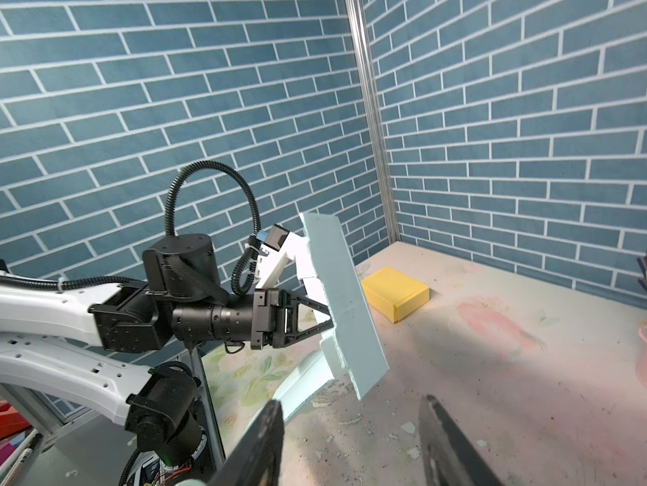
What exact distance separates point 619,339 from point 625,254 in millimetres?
159

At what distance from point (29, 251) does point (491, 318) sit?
0.928 meters

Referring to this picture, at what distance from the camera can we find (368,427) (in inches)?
16.63

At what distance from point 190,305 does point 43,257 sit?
0.456m

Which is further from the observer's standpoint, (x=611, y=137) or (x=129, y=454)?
(x=129, y=454)

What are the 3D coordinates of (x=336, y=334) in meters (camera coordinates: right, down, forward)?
(0.008, 0.046, 0.145)

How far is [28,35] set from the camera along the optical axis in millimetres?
528

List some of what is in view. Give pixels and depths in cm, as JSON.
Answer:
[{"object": "upright panel", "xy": [343, 303], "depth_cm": 15.7}]

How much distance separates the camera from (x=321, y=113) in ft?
2.698

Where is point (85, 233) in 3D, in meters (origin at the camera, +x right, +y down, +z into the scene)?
(-0.488, -0.017, 0.614)

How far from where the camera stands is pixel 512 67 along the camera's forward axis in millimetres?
533

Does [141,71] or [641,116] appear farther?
[141,71]

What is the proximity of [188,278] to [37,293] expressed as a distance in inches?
7.35

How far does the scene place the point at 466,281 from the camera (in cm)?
67.3

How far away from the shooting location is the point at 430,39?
661mm

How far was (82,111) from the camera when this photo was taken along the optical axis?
577mm

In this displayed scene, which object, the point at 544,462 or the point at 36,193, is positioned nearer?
the point at 544,462

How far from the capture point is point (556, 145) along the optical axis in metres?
0.510
